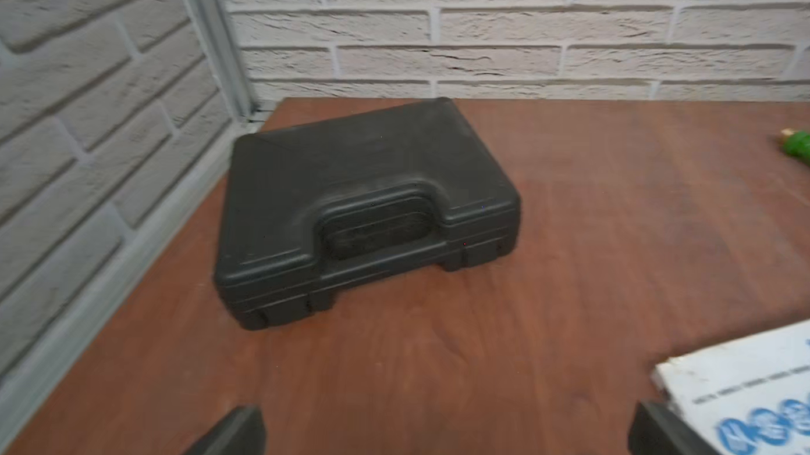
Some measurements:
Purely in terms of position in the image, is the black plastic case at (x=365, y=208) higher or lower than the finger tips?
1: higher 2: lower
1: higher

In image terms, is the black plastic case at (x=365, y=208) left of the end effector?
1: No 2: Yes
2: Yes

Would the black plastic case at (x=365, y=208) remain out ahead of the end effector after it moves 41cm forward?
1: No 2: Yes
1: No

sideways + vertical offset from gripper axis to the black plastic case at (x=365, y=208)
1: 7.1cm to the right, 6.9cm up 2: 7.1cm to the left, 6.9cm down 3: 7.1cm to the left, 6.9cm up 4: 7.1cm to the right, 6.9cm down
2: 7.1cm to the left, 6.9cm down

